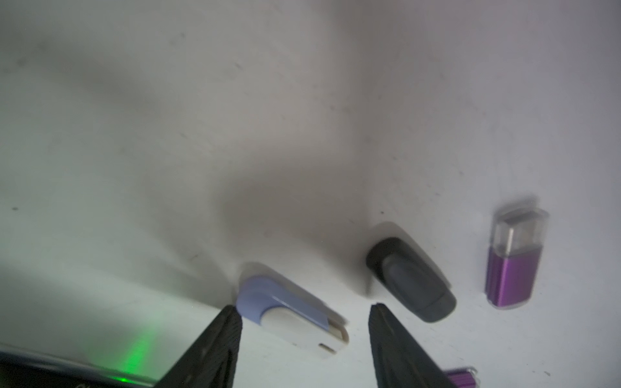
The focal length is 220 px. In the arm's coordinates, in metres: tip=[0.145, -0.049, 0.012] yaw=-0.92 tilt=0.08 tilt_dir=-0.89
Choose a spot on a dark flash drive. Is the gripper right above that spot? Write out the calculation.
Dark flash drive: pixel (412, 282)
Going straight down, the gripper lands at: (308, 314)
Gap right in the picture ~ 0.042 m
Gap up in the picture ~ 0.018 m
Picture right, in the arm's axes = (cos(yaw), sin(yaw)) = (cos(-0.92), sin(-0.92)) = (0.606, -0.796)
Picture up, in the arm's axes = (-sin(yaw), cos(yaw)) = (0.796, 0.606)
Move = gap right * picture right + gap up * picture up = 0.042 * (0.606, -0.796) + 0.018 * (0.796, 0.606) = (0.040, -0.023) m
New position = tip + move = (0.145, -0.049) + (0.040, -0.023) = (0.185, -0.072) m
Distance to move = sqrt(0.040**2 + (-0.023)**2) = 0.046 m
Lined up (within 0.02 m)? 0.046 >= 0.02, so no
